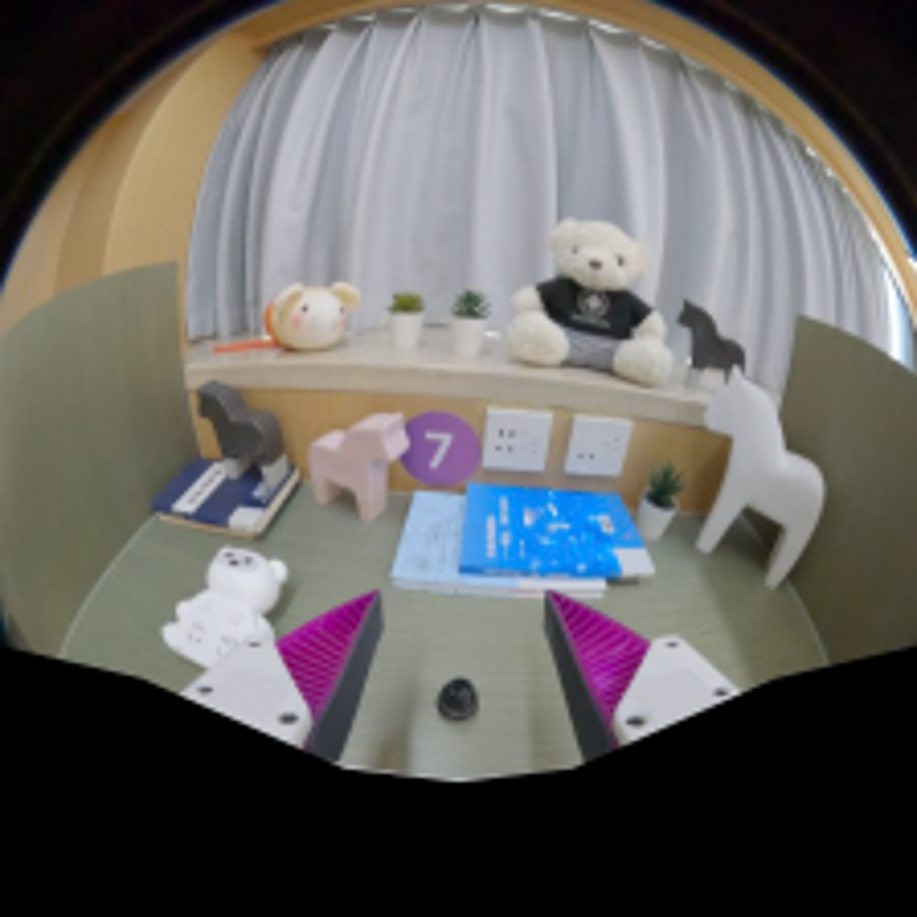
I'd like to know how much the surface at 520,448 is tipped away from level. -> Approx. 88 deg.
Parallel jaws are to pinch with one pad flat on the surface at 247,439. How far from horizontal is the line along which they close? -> Approx. 2 deg.
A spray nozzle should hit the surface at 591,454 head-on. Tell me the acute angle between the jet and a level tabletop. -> Approx. 1 deg.
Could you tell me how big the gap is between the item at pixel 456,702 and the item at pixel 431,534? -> Approx. 0.141 meters.
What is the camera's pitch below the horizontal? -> Approx. 28 deg.
